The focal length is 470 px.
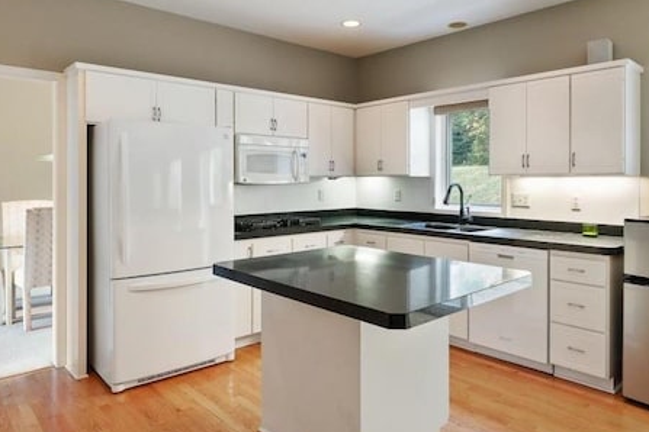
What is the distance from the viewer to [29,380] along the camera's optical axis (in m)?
3.39

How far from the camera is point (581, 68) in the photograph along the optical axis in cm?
306

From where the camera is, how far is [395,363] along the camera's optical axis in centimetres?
209

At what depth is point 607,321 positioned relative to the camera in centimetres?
287

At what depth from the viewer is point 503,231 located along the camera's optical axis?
3.73m

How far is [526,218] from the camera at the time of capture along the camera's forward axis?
12.3 feet

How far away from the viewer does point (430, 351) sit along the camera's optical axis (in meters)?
2.24

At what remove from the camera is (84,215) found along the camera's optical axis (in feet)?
10.9

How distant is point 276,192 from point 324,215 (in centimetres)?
67

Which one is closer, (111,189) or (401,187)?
(111,189)

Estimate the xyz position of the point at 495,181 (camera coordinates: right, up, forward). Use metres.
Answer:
(1.52, 0.30, 4.07)

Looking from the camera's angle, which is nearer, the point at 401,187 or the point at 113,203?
the point at 113,203

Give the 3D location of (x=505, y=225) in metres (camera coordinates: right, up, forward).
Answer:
(1.53, -0.08, 3.89)

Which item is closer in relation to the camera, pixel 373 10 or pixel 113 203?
pixel 113 203

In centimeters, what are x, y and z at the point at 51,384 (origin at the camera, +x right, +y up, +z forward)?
(-177, -109, 331)

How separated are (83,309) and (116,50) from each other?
191cm

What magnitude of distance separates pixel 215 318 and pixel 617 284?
2.74 m

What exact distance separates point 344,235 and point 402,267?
7.15 ft

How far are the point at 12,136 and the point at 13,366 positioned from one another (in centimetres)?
358

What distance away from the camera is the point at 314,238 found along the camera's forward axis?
4.18 meters

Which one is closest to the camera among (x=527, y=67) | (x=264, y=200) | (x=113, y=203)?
(x=113, y=203)

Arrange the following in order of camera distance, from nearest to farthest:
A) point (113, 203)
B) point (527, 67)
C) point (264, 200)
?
point (113, 203) → point (527, 67) → point (264, 200)

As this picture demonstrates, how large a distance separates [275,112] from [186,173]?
118 cm
